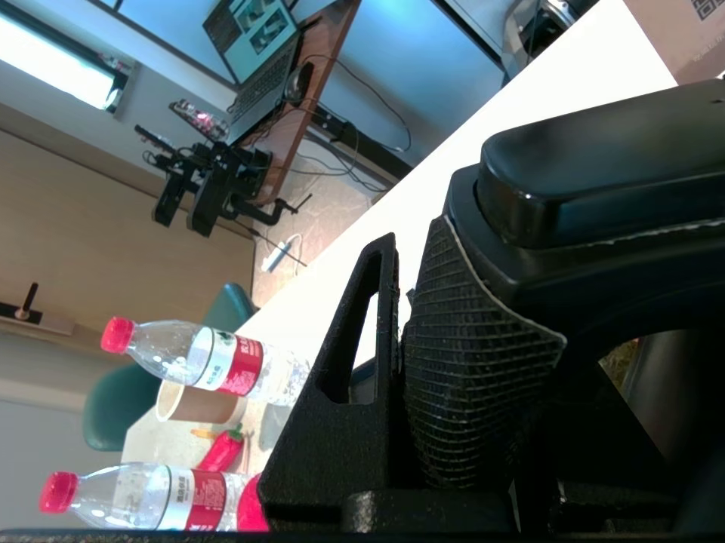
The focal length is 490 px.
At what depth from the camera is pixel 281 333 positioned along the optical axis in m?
0.664

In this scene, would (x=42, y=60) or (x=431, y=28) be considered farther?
(x=42, y=60)

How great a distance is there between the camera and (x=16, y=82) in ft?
9.233

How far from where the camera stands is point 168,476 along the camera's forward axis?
478 millimetres

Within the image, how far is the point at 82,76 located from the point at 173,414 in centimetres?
350.3

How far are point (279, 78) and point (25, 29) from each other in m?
2.974

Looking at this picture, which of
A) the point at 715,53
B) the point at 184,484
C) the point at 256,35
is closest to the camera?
the point at 715,53

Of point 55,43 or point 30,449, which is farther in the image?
point 55,43

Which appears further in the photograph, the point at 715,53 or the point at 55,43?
the point at 55,43

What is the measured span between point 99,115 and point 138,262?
1188 millimetres

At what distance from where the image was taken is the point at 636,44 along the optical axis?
0.352 meters

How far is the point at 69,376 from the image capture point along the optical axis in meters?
2.093

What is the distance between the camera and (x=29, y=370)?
201.3 centimetres

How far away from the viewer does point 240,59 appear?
1413 mm

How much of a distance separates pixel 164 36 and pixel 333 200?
119.5 cm

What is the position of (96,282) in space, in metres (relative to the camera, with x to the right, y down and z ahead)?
(-1.208, 0.051, 2.308)

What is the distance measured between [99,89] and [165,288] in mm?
1738

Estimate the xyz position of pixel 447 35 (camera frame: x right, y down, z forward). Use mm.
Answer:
(285, -792, 1617)

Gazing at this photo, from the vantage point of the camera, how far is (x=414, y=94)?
1.805m

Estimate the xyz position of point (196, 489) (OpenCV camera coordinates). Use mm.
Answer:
(-161, 214, 483)

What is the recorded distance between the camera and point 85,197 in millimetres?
2541

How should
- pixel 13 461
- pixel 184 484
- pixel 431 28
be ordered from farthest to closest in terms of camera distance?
pixel 13 461 > pixel 431 28 > pixel 184 484

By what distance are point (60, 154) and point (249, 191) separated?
2.022 m
